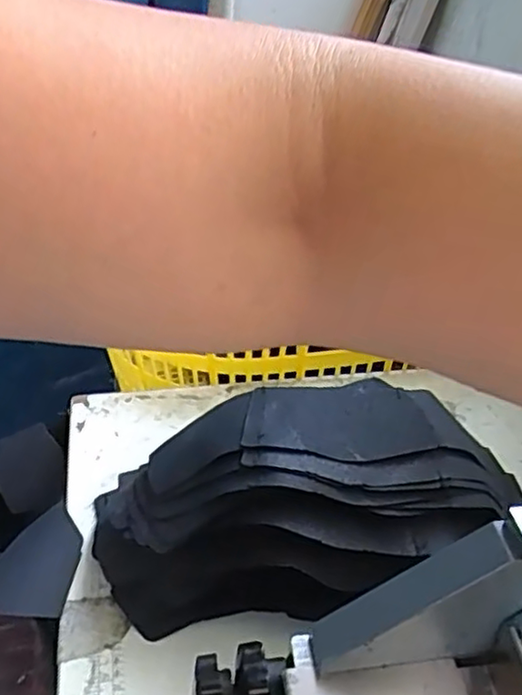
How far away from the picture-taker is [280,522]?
47.1 cm

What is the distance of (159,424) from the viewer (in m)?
0.705

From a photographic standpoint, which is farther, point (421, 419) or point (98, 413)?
point (98, 413)

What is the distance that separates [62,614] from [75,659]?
0.039 m

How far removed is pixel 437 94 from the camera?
160 millimetres

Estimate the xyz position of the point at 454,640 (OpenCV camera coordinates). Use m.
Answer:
(0.094, 0.143, 0.331)

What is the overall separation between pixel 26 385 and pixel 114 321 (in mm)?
1311

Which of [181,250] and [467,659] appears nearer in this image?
[181,250]

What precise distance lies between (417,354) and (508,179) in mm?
52

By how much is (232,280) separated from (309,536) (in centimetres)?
33.7

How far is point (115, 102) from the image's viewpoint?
0.452 ft

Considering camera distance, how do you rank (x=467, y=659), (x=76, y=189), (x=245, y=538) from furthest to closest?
(x=245, y=538)
(x=467, y=659)
(x=76, y=189)

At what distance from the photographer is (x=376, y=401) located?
54.1 cm

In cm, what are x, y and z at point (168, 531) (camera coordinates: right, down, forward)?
(-6.8, 13.5, 50.0)

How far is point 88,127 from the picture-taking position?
13.8 cm

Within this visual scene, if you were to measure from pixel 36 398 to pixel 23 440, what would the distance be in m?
0.744

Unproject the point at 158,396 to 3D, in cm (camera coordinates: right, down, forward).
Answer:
(-11.2, 5.3, 74.0)

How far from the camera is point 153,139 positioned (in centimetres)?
14.3

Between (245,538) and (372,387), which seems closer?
(245,538)

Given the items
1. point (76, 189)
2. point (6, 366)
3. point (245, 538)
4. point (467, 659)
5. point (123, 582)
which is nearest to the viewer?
point (76, 189)

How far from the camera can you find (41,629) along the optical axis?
4.169 ft

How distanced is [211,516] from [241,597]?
70 mm

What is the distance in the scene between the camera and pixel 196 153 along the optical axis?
14.8 cm
